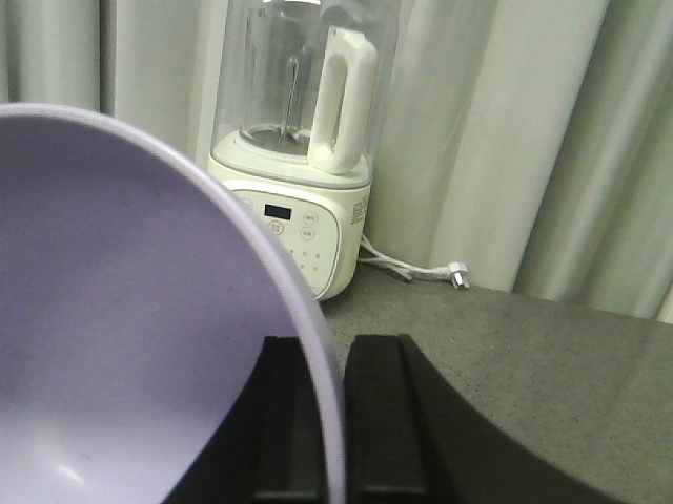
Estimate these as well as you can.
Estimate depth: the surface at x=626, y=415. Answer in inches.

About 23 in

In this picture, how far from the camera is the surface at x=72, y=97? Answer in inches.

About 29 in

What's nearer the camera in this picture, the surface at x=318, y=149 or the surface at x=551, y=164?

The surface at x=318, y=149

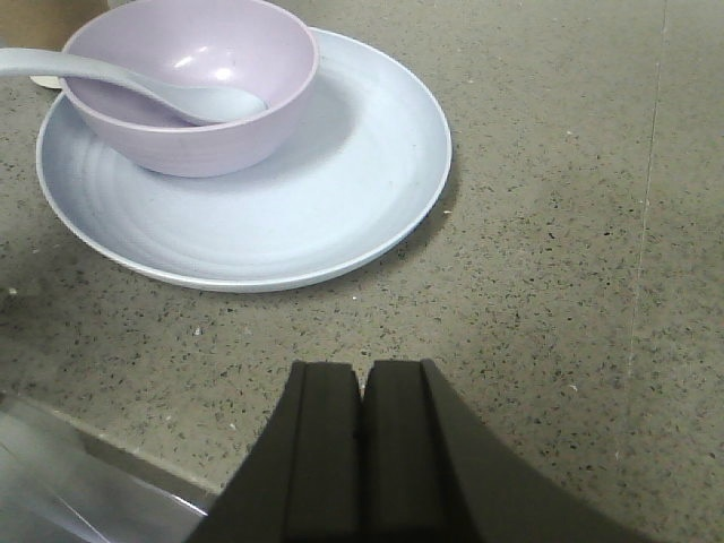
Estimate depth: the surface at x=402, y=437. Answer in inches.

About 4 in

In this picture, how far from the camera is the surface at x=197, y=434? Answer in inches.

About 9 in

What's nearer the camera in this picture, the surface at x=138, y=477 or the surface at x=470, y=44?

The surface at x=138, y=477

